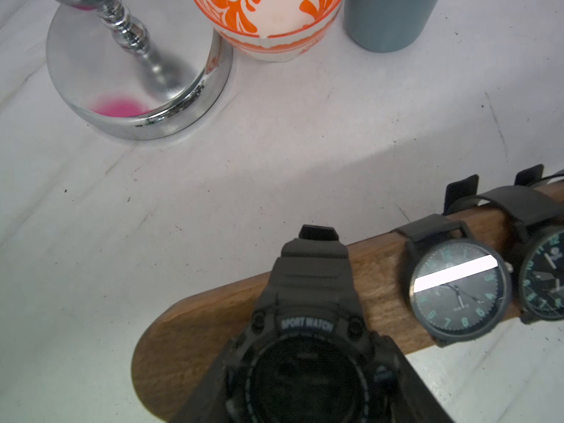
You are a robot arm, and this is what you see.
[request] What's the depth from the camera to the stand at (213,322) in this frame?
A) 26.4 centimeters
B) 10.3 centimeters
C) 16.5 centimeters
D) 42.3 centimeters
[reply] B)
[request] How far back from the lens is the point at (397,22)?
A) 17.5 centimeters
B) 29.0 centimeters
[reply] A)
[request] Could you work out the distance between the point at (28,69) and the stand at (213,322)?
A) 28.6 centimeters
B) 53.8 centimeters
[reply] A)
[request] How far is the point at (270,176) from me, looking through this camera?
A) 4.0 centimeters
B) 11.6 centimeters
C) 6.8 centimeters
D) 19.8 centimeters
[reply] D)
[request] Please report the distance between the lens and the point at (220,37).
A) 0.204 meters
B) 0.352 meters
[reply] A)
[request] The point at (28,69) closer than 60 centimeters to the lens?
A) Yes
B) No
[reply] A)
